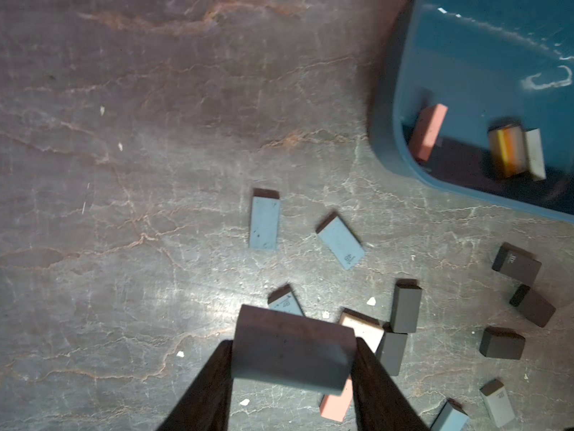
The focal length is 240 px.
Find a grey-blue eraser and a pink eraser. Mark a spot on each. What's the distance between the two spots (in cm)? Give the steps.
Grey-blue eraser: at (264, 205), depth ≈ 21.2 cm
Pink eraser: at (432, 115), depth ≈ 20.3 cm
Difference in the image plane ≈ 15.8 cm
Depth difference = 21.2 - 20.3 = 0.9 cm
Distance = √(difference in the image plane² + depth difference²) = √(15.8² + 0.9²) = 15.8 cm
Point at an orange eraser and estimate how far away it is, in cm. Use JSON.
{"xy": [334, 404], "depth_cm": 24.6}
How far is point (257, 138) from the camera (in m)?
0.214
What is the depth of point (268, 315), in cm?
8.9
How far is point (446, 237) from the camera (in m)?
0.248
